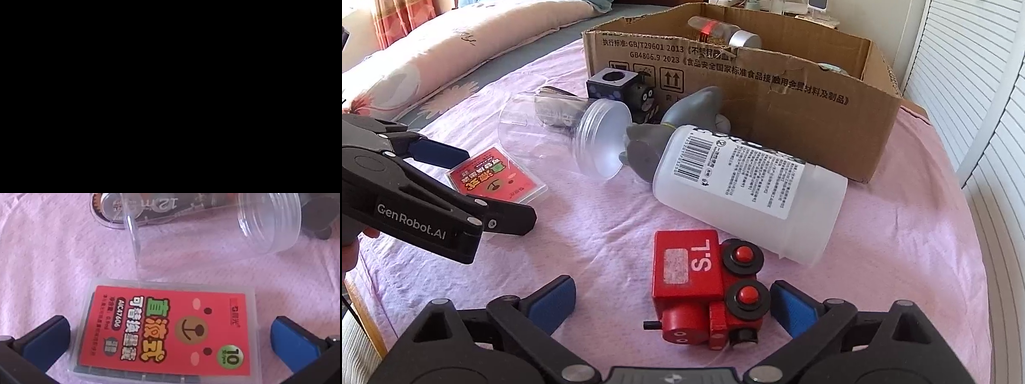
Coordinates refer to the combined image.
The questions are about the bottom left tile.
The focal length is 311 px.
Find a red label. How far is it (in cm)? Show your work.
Position in the image: (168, 335)
Opposite edges: (84, 327), (248, 336)
Apparent size = √((248 − 84)² + (336 − 327)²) = 164 px
Physical size ≈ 7.8 cm
Distance from the camera = focal length × physical size ÷ apparent size = 311 × 7.8 ÷ 164 = 14.8 cm
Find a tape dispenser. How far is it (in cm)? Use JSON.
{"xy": [112, 203], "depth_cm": 18.2}
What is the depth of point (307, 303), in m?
0.159
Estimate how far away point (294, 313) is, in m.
0.156
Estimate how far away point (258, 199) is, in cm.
15.3
